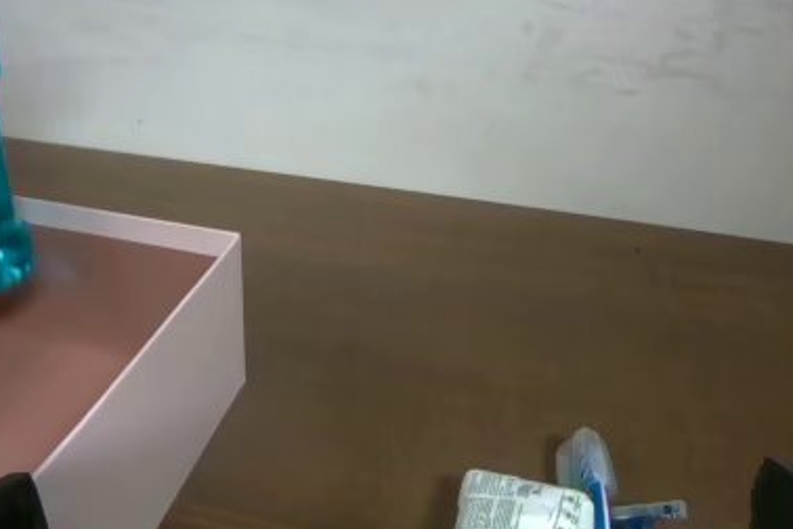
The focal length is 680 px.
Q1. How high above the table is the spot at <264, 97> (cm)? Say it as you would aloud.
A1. Seven centimetres.

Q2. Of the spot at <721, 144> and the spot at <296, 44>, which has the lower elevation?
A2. The spot at <721, 144>.

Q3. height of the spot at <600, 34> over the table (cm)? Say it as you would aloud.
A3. Sixteen centimetres.

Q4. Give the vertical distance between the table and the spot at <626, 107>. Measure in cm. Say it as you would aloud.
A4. Ten centimetres.

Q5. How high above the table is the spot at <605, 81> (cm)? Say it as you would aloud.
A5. Twelve centimetres.

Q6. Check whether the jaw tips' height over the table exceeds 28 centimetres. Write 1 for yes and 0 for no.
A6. 0.

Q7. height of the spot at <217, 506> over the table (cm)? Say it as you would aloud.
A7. Zero centimetres.

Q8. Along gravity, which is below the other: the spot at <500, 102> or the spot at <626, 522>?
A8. The spot at <626, 522>.

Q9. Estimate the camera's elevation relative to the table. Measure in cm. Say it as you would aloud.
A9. Twenty-five centimetres.

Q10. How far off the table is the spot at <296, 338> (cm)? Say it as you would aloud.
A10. Zero centimetres.

